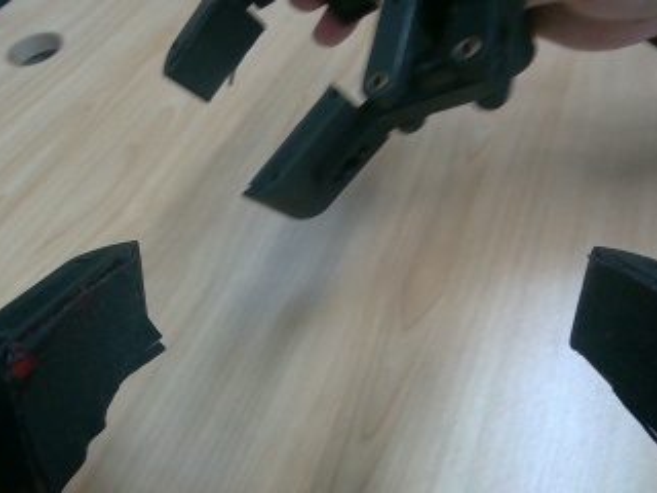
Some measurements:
In the real scene, the spot at (329, 111) and the spot at (395, 212) are separated by 163 mm, point to point.
The estimated depth of the spot at (329, 111) from the camera is 117 mm.
In terms of distance to the camera, between the spot at (395, 212) and the spot at (551, 342) the larger belongs to the spot at (395, 212).
The z-distance from the camera to the spot at (103, 77) is 364 mm.
From the lens, the spot at (372, 171) is about 294 mm away.
The estimated depth of the spot at (329, 169) from the camera is 124 mm.
Measured from the camera, the spot at (372, 300) is 245 mm away.
